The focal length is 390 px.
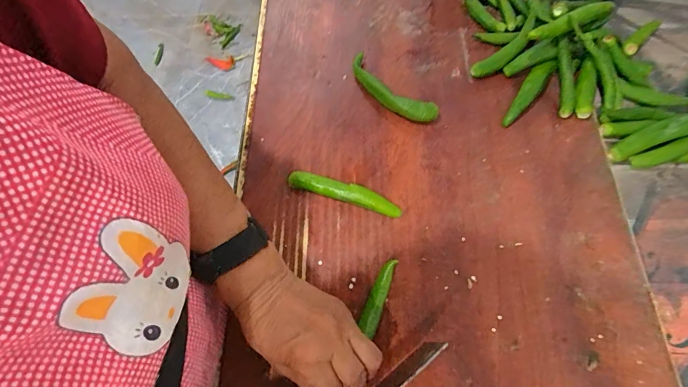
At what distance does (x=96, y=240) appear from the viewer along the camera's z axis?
18.0cm

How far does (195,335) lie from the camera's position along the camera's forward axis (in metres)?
0.29

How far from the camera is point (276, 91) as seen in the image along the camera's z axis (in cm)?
49.4

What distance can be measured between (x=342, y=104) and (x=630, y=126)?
326 millimetres

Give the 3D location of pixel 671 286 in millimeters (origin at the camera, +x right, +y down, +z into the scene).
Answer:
(318, 90, 377)

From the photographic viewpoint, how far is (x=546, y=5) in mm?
484

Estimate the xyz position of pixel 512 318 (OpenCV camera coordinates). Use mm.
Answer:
(155, 115, 360)

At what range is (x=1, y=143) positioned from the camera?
5.77 inches

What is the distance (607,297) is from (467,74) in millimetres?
285

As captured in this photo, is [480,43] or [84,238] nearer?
[84,238]

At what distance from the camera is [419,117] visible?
1.458 ft

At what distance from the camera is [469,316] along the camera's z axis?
0.36 meters

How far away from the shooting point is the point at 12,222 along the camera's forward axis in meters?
0.15

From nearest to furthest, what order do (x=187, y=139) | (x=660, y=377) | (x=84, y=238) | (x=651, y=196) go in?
(x=84, y=238), (x=187, y=139), (x=660, y=377), (x=651, y=196)

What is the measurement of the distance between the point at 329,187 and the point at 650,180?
34.9 centimetres

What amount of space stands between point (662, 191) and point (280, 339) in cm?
42.7

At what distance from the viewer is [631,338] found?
34.7 centimetres

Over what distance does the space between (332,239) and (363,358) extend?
0.13m

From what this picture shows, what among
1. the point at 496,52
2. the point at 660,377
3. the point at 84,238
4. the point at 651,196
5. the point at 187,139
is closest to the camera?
the point at 84,238

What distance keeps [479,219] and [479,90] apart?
169 millimetres

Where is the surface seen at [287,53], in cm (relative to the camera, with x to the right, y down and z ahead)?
(-7.4, -18.2, 50.8)

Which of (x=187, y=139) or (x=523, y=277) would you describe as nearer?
(x=187, y=139)

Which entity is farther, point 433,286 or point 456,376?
point 433,286
